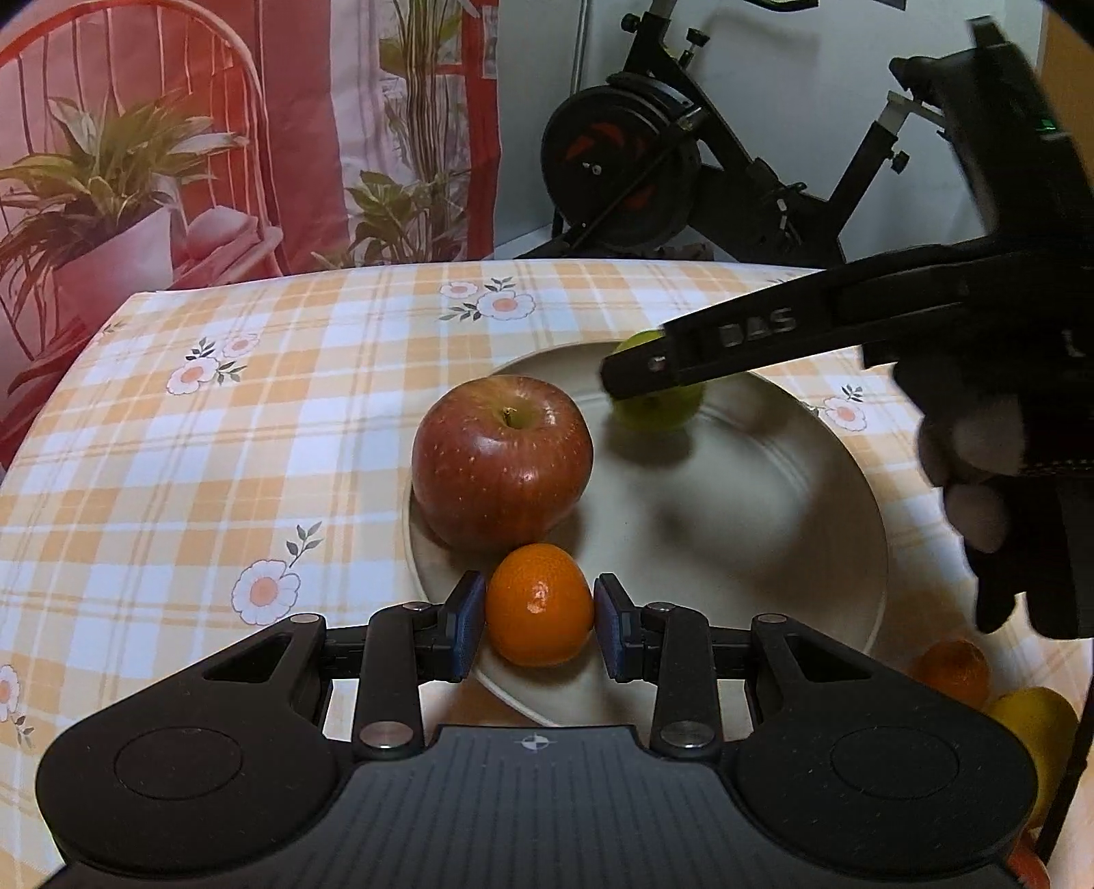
What depth would a depth sensor at the camera report for the exercise bike (inches)? No need to be exact.
45 inches

What depth would a depth sensor at the camera report for the orange located at <537, 593> (inches)? No need to be exact.
6 inches

What depth would a depth sensor at the camera report for the green apple located at <658, 412> (inches)? No need to be exact.
8 inches

What depth would a depth sensor at the camera report for the beige plate (inches)? No need to be exact.
8 inches

What depth would a depth sensor at the camera report for the red apple located at <503, 452> (inches)? No need to be exact.
6 inches

Check whether the width of the red apple located at <503, 452> is under 4 inches.
yes

Measure how far the green apple located at <658, 412> and the red apple located at <503, 452> are from each other. Measure in inches. No need to be exact.
3 inches

